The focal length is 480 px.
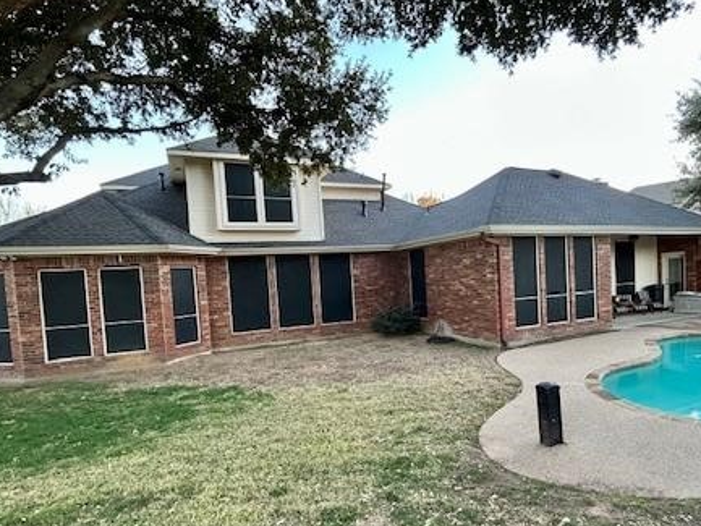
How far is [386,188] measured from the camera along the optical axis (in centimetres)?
1881

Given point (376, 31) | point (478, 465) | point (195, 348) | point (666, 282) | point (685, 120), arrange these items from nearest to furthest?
1. point (478, 465)
2. point (376, 31)
3. point (195, 348)
4. point (666, 282)
5. point (685, 120)

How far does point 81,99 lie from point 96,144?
1340 millimetres

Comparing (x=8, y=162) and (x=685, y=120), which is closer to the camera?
(x=8, y=162)

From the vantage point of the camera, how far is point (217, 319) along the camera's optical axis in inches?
545

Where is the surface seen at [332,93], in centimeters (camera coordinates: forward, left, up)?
(788, 26, 278)

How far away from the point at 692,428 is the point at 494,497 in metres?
2.98

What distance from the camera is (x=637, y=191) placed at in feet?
105

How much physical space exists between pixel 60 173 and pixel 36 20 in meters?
3.67

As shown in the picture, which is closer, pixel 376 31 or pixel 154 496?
pixel 154 496

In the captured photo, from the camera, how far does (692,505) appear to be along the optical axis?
3429mm

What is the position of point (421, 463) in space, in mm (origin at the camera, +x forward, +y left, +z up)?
(4647, -714, -1968)

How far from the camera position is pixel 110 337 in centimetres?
1173

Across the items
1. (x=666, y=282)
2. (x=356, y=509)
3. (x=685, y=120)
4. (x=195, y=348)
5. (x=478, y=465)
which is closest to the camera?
(x=356, y=509)

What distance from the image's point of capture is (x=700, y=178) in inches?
779

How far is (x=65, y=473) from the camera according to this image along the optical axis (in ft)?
17.5

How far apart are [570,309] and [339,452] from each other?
891cm

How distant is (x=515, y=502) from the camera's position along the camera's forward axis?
376cm

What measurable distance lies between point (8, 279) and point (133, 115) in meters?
5.10

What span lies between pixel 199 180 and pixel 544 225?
9.61m

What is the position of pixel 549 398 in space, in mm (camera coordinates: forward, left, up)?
(4895, -2131, -1450)

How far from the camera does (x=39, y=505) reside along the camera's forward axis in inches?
179

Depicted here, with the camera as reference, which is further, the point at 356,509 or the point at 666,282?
the point at 666,282
